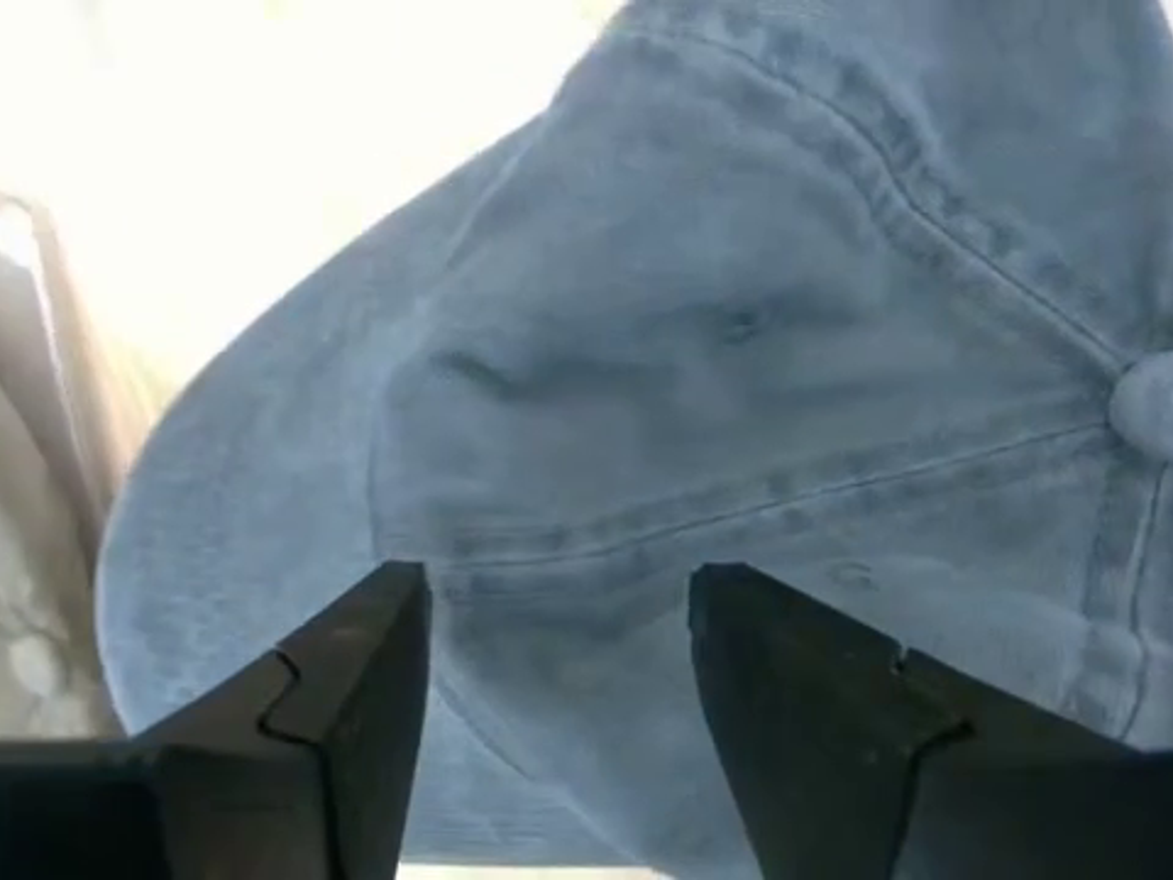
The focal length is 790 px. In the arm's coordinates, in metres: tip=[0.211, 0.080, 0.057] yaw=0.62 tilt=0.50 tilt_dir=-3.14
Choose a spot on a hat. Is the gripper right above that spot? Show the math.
Hat: pixel (807, 321)
Going straight down, the gripper lands at: (612, 545)
Offset right in the image ≈ 0.029 m
Offset up in the image ≈ 0.037 m
Image right, in the arm's axes = (cos(yaw), sin(yaw)) = (cos(0.62), sin(0.62)) = (0.814, 0.581)
Image up, in the arm's axes = (-sin(yaw), cos(yaw)) = (-0.581, 0.814)
Move = offset right × image right + offset up × image up = 0.029 × (0.814, 0.581) + 0.037 × (-0.581, 0.814) = (0.002, 0.047) m
Goal = tip + move = (0.211, 0.080) + (0.002, 0.047) = (0.213, 0.127) m
Length of the move = √(0.002² + 0.047²) = 0.047 m
Lined up (within 0.02 m)? 0.047 ≥ 0.02, so no
